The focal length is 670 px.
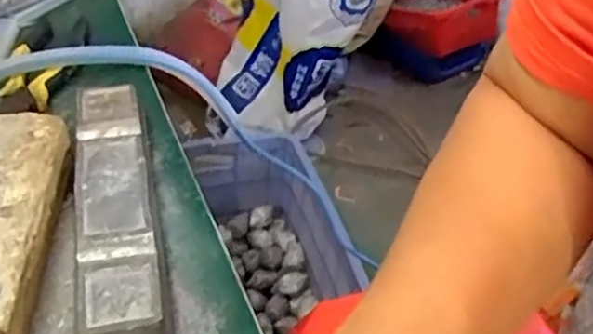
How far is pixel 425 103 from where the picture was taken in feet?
5.621

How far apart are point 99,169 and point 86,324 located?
0.427 feet

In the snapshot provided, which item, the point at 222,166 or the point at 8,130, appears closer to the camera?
the point at 8,130

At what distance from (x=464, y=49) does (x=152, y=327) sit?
5.054 feet

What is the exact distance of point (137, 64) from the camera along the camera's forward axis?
0.626 metres

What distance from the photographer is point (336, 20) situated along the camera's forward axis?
1355mm

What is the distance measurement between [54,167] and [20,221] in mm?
52

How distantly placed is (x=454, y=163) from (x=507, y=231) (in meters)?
0.052

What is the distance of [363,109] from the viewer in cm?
171.4

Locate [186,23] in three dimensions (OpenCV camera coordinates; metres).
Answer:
(-0.268, -0.349, 1.618)

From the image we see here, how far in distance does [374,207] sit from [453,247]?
4.056ft

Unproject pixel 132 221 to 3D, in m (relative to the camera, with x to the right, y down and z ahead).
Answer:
(-0.107, 0.035, 0.444)

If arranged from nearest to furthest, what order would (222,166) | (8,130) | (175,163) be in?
(8,130) < (175,163) < (222,166)

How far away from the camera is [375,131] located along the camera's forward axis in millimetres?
1667

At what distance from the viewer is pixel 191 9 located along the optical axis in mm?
1635

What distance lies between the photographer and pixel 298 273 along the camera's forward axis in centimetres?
126.7

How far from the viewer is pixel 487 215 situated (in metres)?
0.285

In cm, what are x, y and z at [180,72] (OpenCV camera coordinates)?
(-11.4, -9.4, 65.9)

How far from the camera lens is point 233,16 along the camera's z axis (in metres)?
1.661

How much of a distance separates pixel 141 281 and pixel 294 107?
1143mm

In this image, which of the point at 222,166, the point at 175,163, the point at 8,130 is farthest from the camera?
the point at 222,166
